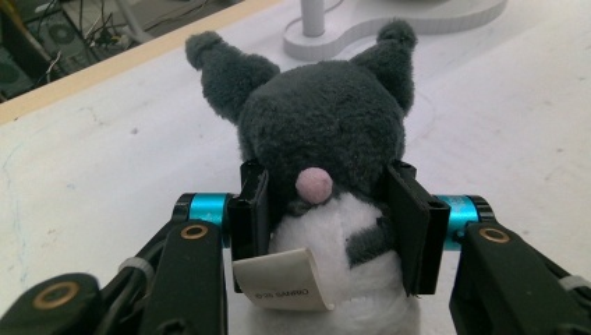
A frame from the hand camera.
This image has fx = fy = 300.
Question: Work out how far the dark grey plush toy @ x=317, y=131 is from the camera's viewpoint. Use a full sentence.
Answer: In this image, the depth of the dark grey plush toy @ x=317, y=131 is roughly 8.3 cm.

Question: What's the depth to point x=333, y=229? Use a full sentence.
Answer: Relative to the camera, point x=333, y=229 sits at a depth of 7.9 cm.

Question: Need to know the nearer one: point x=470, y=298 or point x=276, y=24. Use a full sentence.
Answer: Of point x=470, y=298 and point x=276, y=24, the one in front from the camera's view is point x=470, y=298.

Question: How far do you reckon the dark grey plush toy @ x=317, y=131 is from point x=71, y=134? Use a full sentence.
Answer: The distance of the dark grey plush toy @ x=317, y=131 from point x=71, y=134 is about 25.0 cm.

